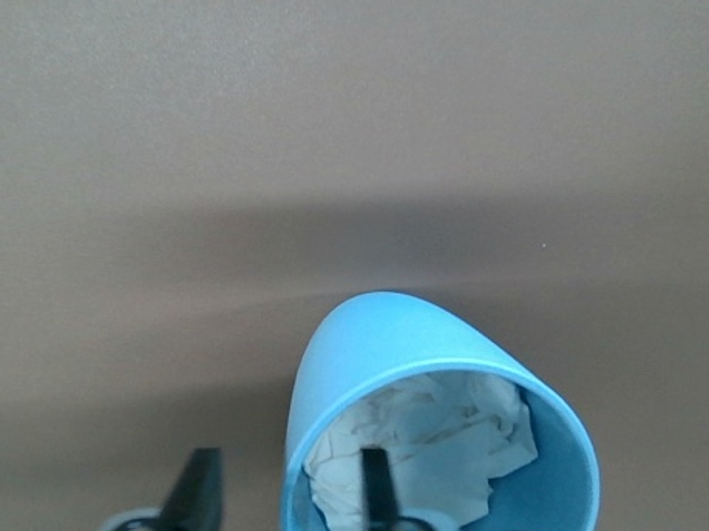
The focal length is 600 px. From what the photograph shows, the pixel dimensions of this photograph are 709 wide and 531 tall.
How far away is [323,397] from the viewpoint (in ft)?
0.502

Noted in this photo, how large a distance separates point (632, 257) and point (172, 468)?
0.209 metres

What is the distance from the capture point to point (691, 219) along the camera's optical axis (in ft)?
0.818

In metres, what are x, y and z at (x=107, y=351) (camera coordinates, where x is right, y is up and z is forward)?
(-0.097, -0.034, 0.231)

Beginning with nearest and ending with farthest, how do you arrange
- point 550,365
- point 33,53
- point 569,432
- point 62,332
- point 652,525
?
point 569,432 → point 33,53 → point 62,332 → point 550,365 → point 652,525

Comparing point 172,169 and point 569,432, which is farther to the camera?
point 172,169

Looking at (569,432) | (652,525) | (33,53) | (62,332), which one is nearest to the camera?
(569,432)

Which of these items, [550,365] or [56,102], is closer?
[56,102]

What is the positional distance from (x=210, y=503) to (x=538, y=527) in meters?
0.094

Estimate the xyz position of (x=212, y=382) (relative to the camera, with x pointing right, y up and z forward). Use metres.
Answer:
(-0.057, -0.047, 0.239)

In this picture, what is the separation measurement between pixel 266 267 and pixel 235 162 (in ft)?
0.137

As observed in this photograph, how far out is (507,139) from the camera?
23.2 cm

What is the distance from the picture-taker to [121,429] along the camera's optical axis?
9.41 inches

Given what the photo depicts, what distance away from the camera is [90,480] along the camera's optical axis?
0.242 meters

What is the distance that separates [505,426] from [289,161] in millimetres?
120

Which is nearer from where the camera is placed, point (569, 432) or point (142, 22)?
point (569, 432)

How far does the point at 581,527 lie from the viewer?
0.162 m

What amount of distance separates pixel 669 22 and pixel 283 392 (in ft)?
0.681

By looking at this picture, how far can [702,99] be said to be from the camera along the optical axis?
0.782ft

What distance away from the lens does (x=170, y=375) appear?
9.31 inches

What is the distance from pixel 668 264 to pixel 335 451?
0.163 meters

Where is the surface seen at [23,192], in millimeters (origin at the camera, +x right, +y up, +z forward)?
(-122, 27, 214)

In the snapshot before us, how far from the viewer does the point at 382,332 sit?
0.592ft
